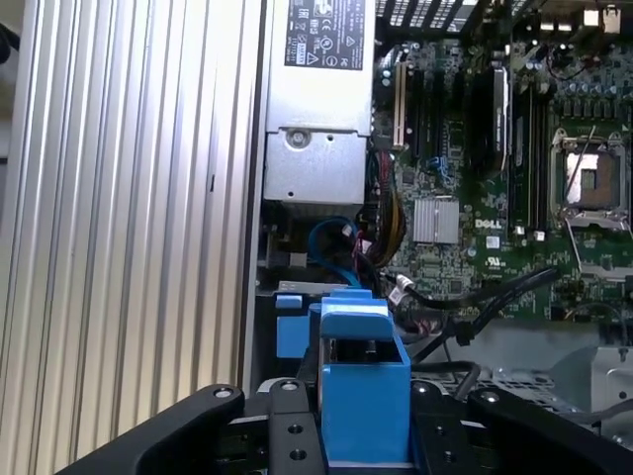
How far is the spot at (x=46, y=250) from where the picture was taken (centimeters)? 40.4 cm.
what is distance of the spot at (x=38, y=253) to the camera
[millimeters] 404 mm.
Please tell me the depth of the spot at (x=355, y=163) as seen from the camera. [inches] 9.6 in.
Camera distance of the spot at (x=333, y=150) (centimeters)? 24.4 cm.
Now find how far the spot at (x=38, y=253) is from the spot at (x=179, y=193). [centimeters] 16.0 cm.
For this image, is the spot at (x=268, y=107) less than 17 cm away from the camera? No.
